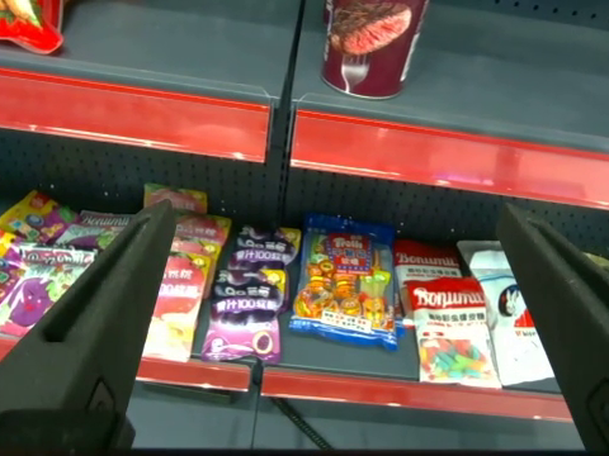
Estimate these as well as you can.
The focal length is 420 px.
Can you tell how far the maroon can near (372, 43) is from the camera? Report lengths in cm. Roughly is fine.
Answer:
28
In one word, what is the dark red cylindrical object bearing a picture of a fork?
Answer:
Can
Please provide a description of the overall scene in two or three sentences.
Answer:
The photo shows dark store-style shelves with red front strips, viewed between two dark gripper fingers. Colourful packaged sweets and snacks lie along the lower shelf. On the upper shelf there are a dark red can and part of a red package.
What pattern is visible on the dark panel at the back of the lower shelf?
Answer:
Rows of small holes
